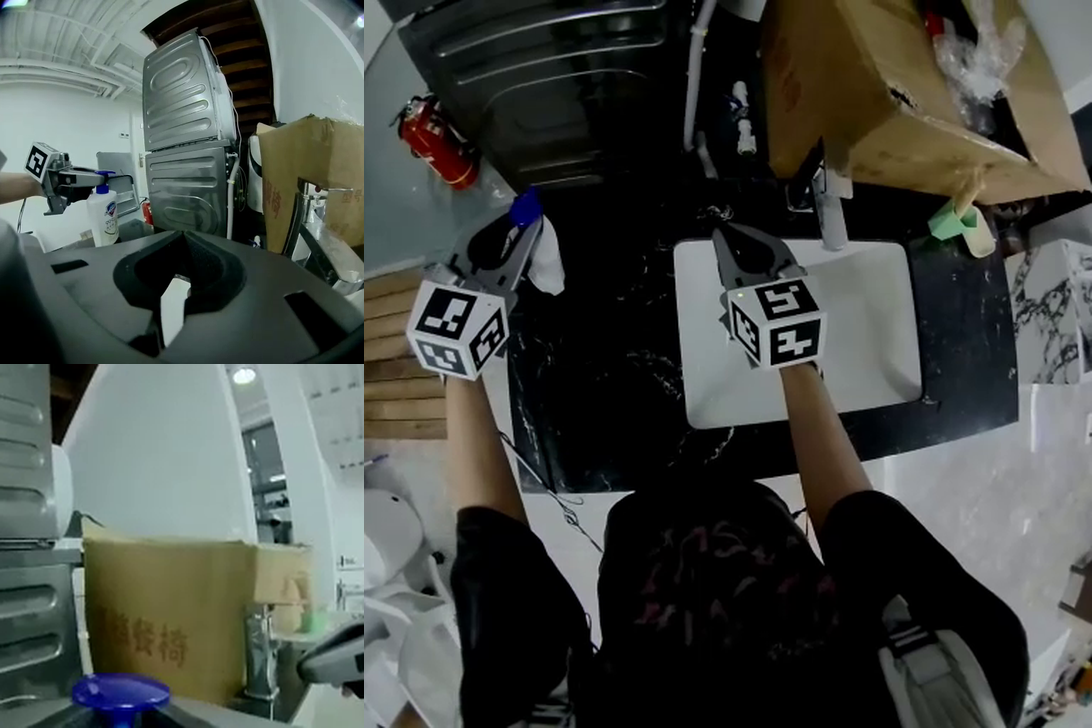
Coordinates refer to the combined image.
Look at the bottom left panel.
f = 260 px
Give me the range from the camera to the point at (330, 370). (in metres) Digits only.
2.359

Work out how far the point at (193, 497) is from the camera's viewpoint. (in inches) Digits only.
48.4

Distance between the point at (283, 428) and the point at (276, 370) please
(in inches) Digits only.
18.4

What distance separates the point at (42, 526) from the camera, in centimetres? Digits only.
43.4

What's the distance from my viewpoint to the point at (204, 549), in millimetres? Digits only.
534

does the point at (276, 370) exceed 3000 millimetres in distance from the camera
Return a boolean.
false

